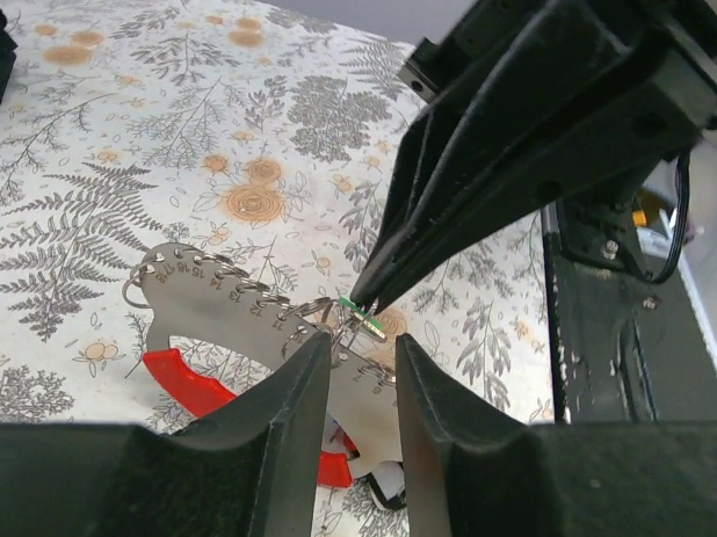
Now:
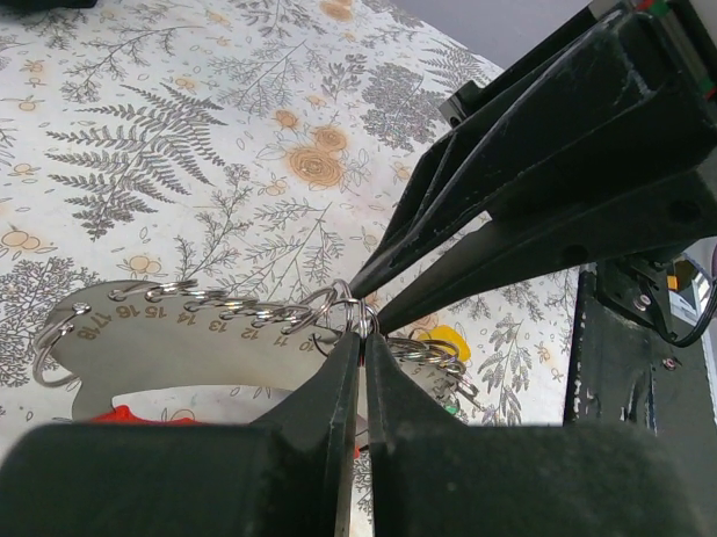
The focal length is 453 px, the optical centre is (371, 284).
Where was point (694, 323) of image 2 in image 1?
[666, 256]
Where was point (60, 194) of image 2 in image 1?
[3, 303]
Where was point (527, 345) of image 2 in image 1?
[502, 324]
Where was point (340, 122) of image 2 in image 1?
[271, 151]
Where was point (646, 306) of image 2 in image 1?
[615, 252]
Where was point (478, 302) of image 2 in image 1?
[444, 294]
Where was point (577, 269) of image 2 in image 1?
[539, 232]
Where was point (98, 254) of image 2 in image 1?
[52, 353]
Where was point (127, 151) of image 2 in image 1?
[61, 241]
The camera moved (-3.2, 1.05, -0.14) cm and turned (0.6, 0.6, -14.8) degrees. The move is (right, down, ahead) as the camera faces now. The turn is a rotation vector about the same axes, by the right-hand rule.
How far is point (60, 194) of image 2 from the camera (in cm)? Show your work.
Same point in image 1: (3, 303)
Lens distortion: small
Without the rotation = (3, 303) rotated by (-0.6, -0.6, 14.8) degrees = (2, 212)
Disparity in x = 2 - 60 = -58 px
Pixels from centre = 2 - 371 = -369 px
Depth = (focal length * move right - pixels from centre * move ahead) / disparity = (453 * (-3.2) - (-369) * (-0.14)) / (-58) = (-1449.6 - 51.66) / (-58) = -1501.26 / (-58) = 25.9 cm
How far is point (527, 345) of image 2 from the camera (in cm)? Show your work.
Same point in image 1: (502, 324)
Lens distortion: small
Without the rotation = (502, 324) rotated by (-0.6, -0.6, 14.8) degrees = (482, 360)
Disparity in x = 482 - 527 = -45 px
Pixels from centre = 482 - 371 = 111 px
Depth = (focal length * move right - pixels from centre * move ahead) / disparity = (453 * (-3.2) - 111 * (-0.14)) / (-45) = (-1449.6 - (-15.54)) / (-45) = -1434.06 / (-45) = 31.9 cm
